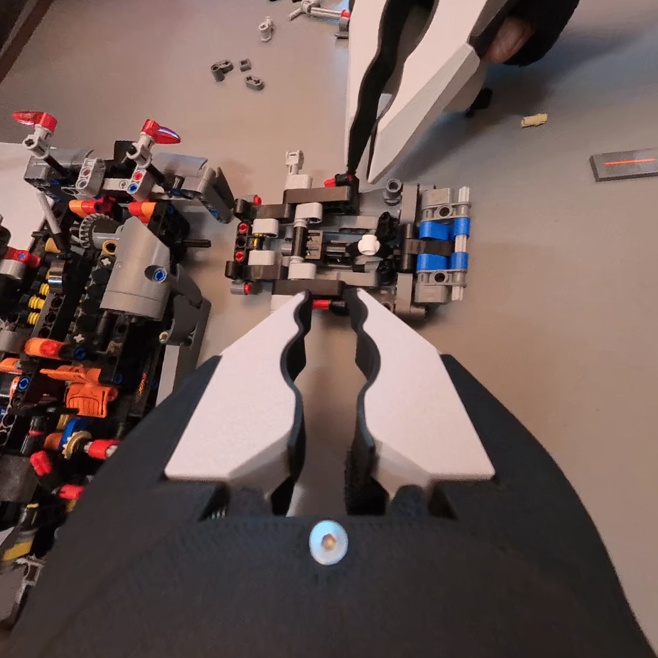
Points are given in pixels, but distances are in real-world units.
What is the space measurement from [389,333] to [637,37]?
10.42 inches

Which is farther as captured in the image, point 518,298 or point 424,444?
point 518,298

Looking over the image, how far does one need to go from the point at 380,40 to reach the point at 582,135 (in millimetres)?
132

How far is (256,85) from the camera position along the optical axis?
223 mm

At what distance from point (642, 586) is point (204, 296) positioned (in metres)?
0.237

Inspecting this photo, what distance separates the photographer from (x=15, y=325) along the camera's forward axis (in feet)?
0.512

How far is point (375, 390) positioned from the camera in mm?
82

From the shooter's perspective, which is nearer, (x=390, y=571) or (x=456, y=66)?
(x=390, y=571)

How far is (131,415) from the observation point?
0.160 meters

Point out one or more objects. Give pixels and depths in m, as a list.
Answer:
- grey table (563, 316): 0.153 m
- red pin (321, 304): 0.152 m
- bigger model (80, 275): 0.164 m

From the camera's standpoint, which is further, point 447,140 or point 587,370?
point 447,140

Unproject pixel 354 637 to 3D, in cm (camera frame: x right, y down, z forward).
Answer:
(0.3, 4.0, 4.1)

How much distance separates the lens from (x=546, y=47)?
0.445ft

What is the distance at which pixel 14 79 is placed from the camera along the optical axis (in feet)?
0.901

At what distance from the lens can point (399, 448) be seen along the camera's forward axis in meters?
0.068

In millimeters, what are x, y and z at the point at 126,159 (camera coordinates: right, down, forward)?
(-117, -99, 182)

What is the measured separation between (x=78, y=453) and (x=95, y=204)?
0.456 ft

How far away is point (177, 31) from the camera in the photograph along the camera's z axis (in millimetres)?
260
